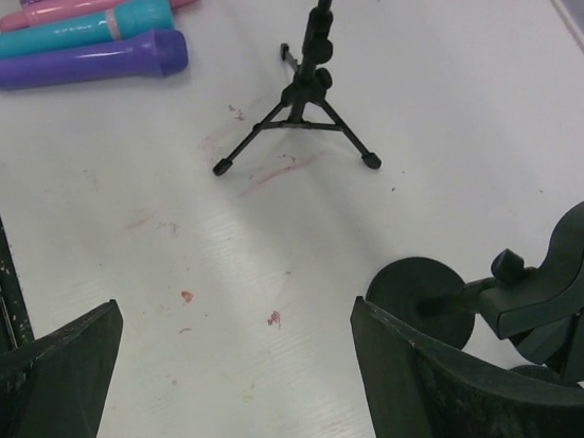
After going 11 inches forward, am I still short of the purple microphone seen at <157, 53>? Yes
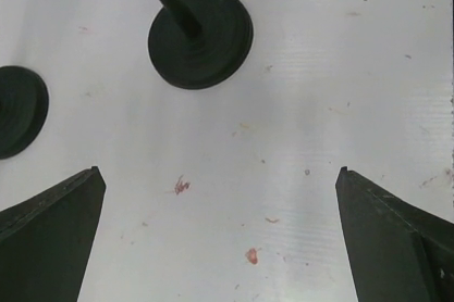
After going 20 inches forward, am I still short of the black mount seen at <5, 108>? No
